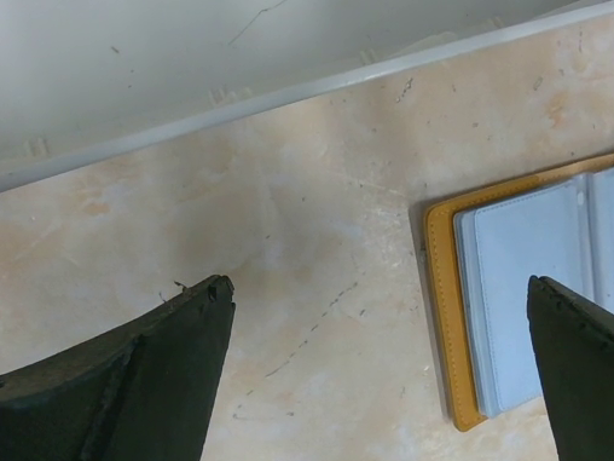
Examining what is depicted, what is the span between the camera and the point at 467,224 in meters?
0.20

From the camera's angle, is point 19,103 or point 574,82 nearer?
point 19,103

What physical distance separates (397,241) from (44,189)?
4.82 inches

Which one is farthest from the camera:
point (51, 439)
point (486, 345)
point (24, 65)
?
point (486, 345)

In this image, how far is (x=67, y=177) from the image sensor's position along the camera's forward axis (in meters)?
0.17

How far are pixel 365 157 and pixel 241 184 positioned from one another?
4.7cm

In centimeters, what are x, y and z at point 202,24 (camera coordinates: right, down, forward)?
(-3.3, -6.6, 17.2)

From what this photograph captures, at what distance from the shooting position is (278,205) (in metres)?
0.19

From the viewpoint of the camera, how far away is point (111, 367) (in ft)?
0.29

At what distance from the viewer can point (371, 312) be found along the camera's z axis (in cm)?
20.9

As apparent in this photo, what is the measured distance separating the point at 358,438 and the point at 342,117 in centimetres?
13.2

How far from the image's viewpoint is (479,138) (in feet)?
0.68

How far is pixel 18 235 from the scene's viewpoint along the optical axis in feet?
0.57

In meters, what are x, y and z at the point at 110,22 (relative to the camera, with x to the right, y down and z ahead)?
(-0.059, -0.063, 0.167)

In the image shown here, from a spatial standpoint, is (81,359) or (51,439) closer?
(51,439)

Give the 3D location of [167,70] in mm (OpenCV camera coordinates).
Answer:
(-44, -51, 173)

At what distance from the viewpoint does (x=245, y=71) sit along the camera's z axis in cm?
17.8

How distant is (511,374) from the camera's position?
0.728 feet

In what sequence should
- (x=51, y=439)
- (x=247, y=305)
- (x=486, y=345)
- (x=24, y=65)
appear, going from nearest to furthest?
(x=51, y=439)
(x=24, y=65)
(x=247, y=305)
(x=486, y=345)

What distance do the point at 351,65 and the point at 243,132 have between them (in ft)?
0.15

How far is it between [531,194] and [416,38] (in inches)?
3.17

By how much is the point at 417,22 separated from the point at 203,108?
84mm

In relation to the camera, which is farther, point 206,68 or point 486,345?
point 486,345
